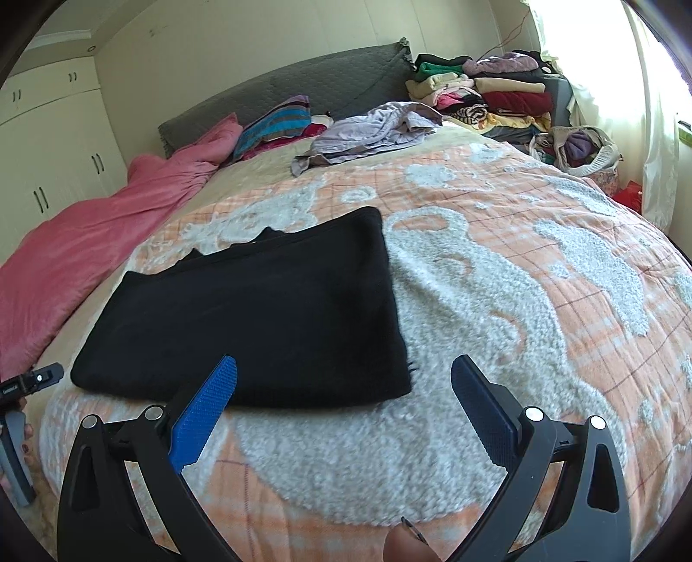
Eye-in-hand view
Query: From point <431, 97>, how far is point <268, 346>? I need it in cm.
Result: roughly 168.7 cm
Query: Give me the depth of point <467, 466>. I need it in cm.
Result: The depth is 10.4 cm.
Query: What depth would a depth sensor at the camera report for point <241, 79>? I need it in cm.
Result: Estimated at 160.9 cm.
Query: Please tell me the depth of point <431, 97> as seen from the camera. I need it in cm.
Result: Roughly 125.5 cm.
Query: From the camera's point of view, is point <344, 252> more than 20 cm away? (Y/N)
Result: Y
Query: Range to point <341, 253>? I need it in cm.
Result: Roughly 25.9 cm from the viewpoint.
